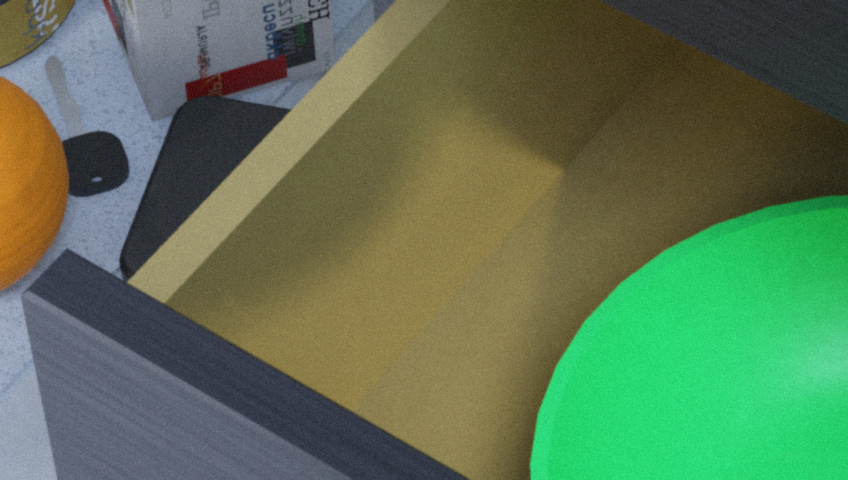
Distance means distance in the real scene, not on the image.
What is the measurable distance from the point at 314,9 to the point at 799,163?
1.110ft

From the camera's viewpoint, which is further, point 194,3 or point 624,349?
point 194,3

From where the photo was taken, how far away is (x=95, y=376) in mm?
582

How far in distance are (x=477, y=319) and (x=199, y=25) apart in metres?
0.34

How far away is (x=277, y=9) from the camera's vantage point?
3.396 feet

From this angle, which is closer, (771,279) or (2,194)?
(771,279)

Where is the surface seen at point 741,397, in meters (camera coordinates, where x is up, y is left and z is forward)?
(-0.030, -0.061, 0.679)

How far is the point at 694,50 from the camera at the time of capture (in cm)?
74.5

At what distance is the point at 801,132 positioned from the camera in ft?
2.40

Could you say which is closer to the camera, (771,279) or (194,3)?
(771,279)

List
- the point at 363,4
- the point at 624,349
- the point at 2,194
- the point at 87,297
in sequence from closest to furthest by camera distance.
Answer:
the point at 87,297 < the point at 624,349 < the point at 2,194 < the point at 363,4

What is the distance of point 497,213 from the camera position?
0.71 m

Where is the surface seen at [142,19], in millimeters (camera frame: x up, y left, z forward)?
(63, 81, 1018)

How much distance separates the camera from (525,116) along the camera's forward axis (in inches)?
27.40

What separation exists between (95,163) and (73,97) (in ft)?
0.09

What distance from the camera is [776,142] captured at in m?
0.73

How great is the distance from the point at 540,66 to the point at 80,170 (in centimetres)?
37.0

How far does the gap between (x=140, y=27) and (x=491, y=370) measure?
1.148ft

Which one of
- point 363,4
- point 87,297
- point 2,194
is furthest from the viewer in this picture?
point 363,4

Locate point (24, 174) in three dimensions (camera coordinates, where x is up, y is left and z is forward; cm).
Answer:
(1.8, 11.0, 97.8)

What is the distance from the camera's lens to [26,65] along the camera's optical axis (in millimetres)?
1070

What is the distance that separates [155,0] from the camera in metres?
1.01

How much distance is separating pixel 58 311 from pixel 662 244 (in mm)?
175
